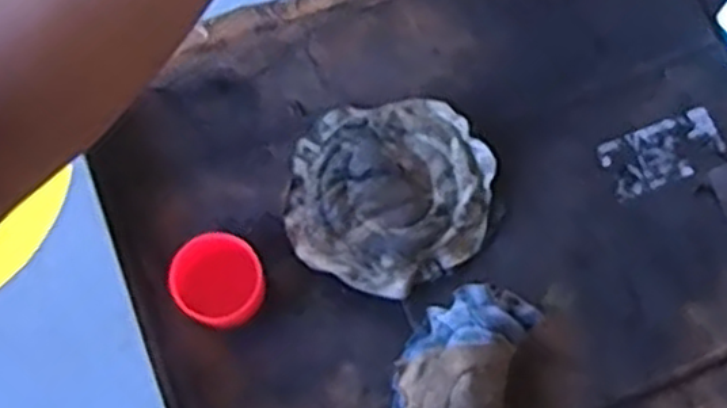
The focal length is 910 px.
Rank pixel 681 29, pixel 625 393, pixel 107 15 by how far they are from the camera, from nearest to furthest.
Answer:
pixel 107 15 → pixel 625 393 → pixel 681 29

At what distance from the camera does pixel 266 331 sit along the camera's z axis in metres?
0.718

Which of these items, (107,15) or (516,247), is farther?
(516,247)

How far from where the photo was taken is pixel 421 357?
691 mm

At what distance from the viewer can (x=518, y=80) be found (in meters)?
0.752

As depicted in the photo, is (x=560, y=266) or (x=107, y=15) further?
(x=560, y=266)

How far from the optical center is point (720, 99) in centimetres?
74.4

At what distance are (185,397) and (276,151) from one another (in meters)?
0.209

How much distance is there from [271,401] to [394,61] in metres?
0.290

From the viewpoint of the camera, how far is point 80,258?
1514 mm

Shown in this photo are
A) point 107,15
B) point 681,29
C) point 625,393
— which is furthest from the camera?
point 681,29

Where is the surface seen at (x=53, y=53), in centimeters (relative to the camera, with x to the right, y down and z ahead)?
(-11.2, -5.5, 33.8)

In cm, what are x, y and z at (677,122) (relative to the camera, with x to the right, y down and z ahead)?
(25.9, -6.7, 74.2)

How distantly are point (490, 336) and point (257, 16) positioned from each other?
308 mm

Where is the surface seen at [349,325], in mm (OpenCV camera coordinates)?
(-11, 96, 714)

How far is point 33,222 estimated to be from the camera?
147.0cm

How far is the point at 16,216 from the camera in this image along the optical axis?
145.4cm

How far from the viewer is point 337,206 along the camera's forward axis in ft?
2.370

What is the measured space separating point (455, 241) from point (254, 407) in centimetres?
20.1

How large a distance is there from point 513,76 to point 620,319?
216 millimetres

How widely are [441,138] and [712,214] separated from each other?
22.7cm

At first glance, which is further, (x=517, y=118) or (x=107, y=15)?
(x=517, y=118)

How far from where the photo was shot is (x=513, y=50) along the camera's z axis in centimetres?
75.4
